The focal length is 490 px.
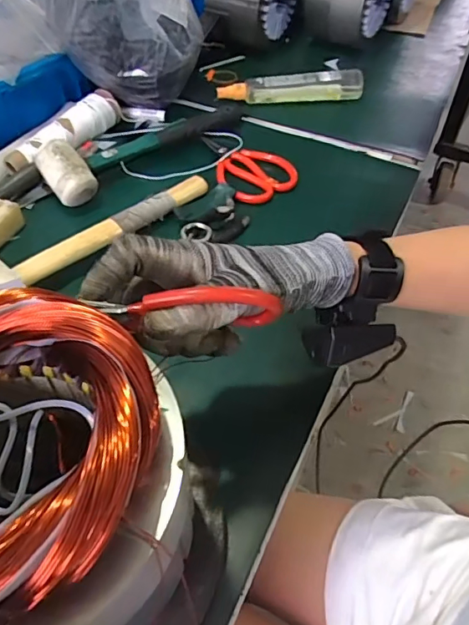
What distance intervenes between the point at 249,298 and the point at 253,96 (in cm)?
53.2

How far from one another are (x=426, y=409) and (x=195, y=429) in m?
0.947

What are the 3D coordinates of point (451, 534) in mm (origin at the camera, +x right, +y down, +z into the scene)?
(211, 214, 492)

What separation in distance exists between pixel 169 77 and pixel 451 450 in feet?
3.293

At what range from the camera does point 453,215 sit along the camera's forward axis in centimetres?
164.6

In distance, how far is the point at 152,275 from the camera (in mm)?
292

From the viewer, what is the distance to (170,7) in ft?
1.954

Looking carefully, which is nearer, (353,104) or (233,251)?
(233,251)

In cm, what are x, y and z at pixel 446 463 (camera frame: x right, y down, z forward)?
(48.2, 33.9, 114.0)

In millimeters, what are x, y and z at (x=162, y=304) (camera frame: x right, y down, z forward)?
(-39, -5, 262)

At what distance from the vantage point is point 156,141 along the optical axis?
60.7cm

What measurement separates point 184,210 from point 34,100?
0.949 feet

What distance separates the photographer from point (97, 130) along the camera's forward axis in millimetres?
648

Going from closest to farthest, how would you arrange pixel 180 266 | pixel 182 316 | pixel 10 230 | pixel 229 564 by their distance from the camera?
pixel 182 316, pixel 180 266, pixel 229 564, pixel 10 230

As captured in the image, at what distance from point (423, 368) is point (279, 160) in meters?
0.780

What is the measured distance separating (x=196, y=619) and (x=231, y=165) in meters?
0.477

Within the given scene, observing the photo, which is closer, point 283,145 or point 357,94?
point 283,145

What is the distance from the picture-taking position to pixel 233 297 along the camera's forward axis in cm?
26.5

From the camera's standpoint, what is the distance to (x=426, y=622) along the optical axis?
1.462ft

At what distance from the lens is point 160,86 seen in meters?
0.631

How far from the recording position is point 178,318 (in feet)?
0.858

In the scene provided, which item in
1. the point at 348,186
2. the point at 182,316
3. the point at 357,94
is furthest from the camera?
the point at 357,94

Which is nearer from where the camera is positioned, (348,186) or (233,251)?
(233,251)
